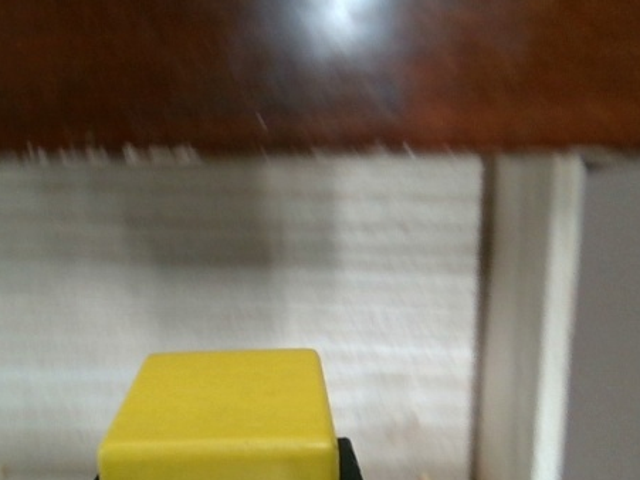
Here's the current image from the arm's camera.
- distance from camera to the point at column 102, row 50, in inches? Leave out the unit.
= 5.8
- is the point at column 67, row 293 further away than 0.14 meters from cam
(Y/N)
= Y.
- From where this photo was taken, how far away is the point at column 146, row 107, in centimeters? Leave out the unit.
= 14.9
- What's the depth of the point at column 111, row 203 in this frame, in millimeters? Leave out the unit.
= 236
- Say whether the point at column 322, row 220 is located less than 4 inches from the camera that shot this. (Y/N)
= N.
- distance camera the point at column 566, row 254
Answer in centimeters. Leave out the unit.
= 20.9
